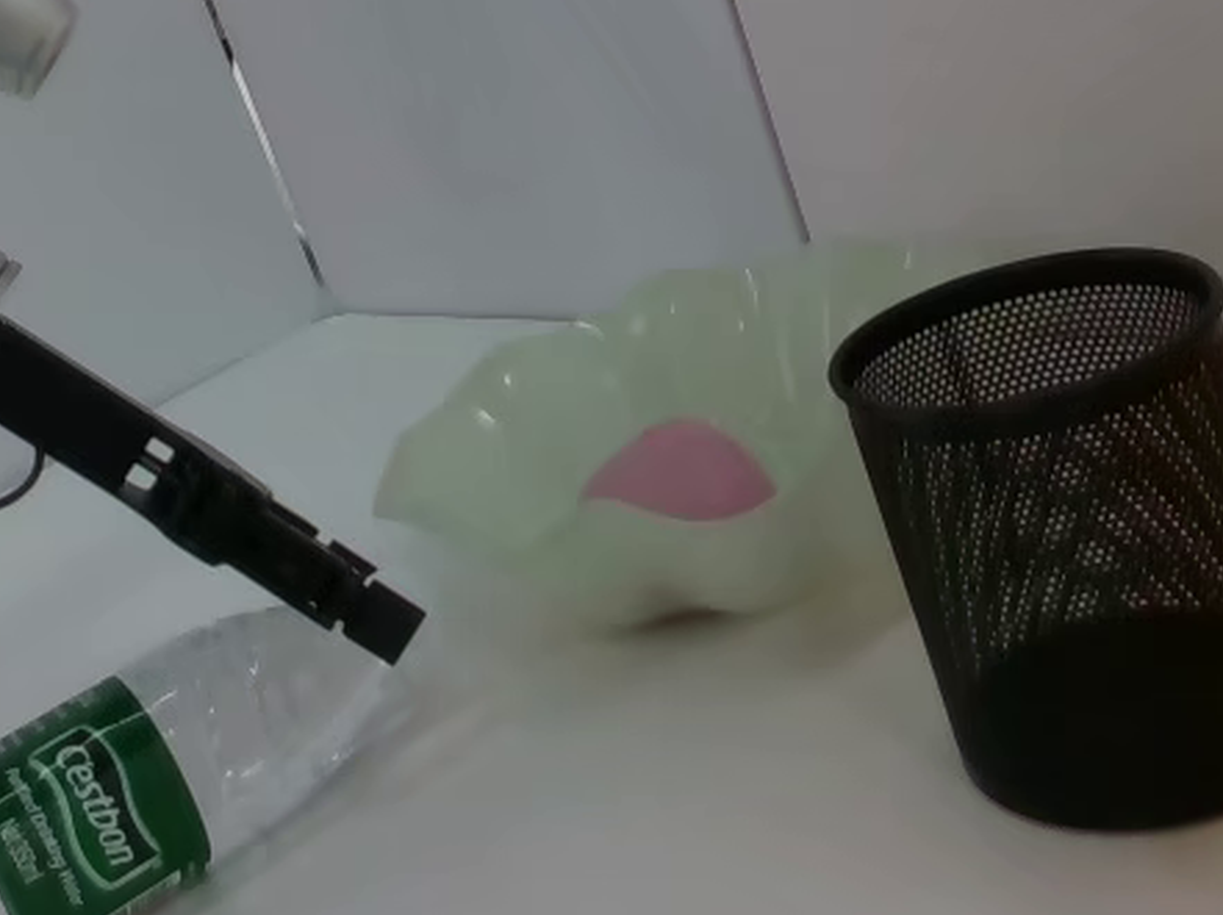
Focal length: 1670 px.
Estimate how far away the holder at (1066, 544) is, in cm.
37.4
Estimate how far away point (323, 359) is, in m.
0.952
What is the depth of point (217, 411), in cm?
93.0
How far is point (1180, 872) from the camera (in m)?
0.348
